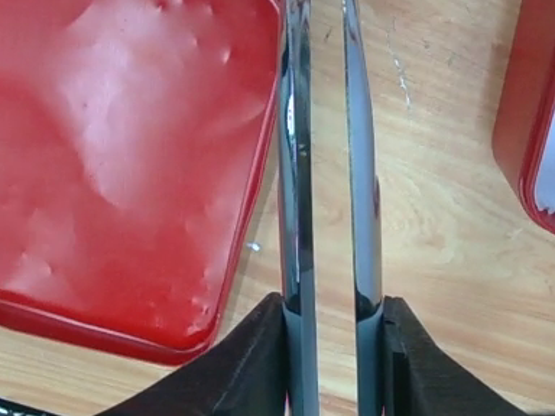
depth of point (221, 38) (cm): 26.1
point (161, 185) / point (259, 227) distance (cm): 4.8
point (390, 38) z distance from camera (cm): 25.3
measured depth of point (161, 185) (cm): 29.0
